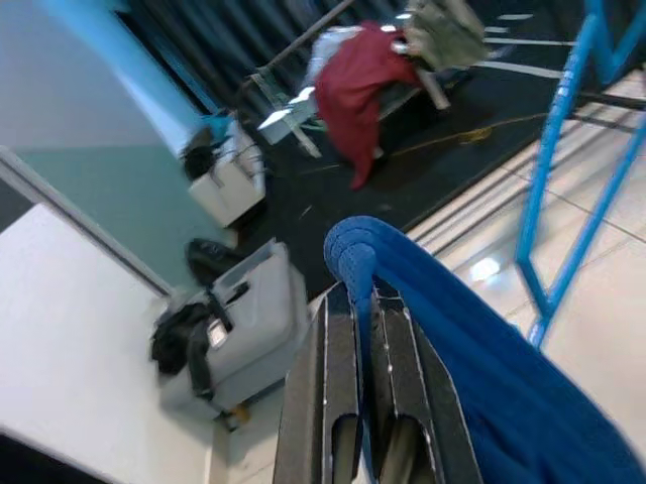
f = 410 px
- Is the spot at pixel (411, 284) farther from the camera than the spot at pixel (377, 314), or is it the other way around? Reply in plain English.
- The spot at pixel (411, 284) is the more distant one.
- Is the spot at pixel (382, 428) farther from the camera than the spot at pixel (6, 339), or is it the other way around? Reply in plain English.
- The spot at pixel (6, 339) is the more distant one.
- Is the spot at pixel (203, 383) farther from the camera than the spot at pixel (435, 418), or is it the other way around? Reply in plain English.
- The spot at pixel (203, 383) is the more distant one.
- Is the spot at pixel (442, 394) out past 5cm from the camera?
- Yes
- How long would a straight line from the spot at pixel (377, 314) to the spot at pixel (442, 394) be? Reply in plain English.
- ~2.1cm
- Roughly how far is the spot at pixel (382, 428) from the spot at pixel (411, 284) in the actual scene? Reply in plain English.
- That's roughly 5.1cm.
